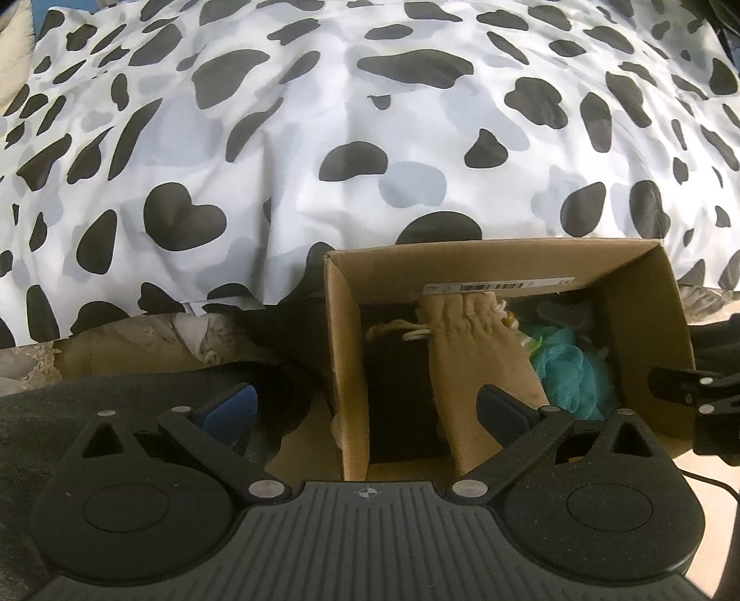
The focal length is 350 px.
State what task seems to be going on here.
A gripper seems to be reaching toward a box, perhaps to pick up or put down a drawstring pouch.
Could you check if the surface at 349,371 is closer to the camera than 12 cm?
No
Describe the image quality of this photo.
The photo is somewhat soft and grainy, but the main objects are still easy to make out.
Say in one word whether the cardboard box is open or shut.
Open
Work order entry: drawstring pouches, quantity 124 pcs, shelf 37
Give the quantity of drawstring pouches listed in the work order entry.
124 pcs
